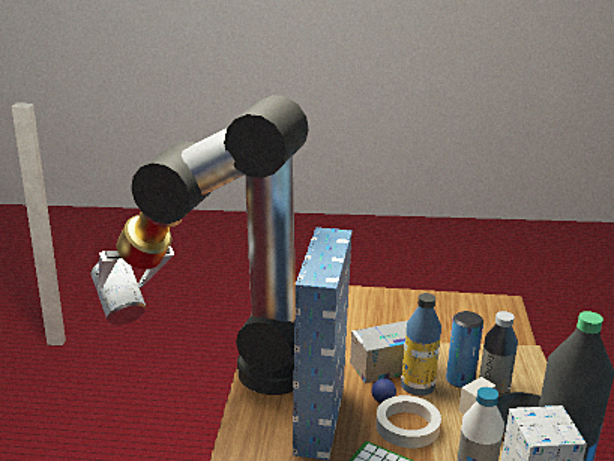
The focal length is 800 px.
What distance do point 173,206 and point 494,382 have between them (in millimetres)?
626

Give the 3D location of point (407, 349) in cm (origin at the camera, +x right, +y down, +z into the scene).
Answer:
(17.4, 20.6, 138.2)

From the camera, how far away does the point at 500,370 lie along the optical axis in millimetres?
1368

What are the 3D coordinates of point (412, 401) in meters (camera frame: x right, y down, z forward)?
(0.178, 0.291, 1.349)

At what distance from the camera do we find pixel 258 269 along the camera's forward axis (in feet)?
4.350

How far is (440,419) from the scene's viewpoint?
130.8 centimetres

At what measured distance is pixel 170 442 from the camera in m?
2.479

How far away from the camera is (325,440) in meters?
1.232

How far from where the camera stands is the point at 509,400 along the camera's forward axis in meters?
1.354

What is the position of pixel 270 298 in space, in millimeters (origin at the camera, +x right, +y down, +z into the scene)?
(-61, 114, 1342)

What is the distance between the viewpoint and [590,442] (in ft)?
3.602

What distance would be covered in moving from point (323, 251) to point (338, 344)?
5.74 inches

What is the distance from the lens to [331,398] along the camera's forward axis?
1197 millimetres

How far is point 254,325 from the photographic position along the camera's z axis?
53.28 inches
